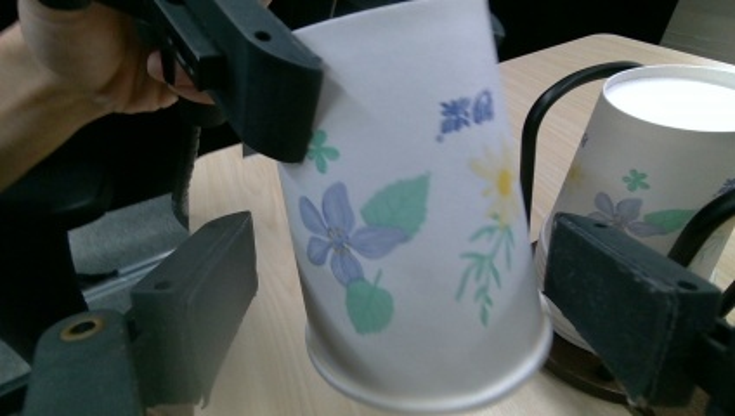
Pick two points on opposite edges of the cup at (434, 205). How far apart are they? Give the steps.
Real size ≈ 5.1 cm
Edge pixels: (292, 234), (520, 189)
Size in pixels = √((520 − 292)² + (234 − 189)²) = 232 px
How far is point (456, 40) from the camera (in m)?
0.061
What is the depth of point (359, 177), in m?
0.063
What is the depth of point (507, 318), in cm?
7.1
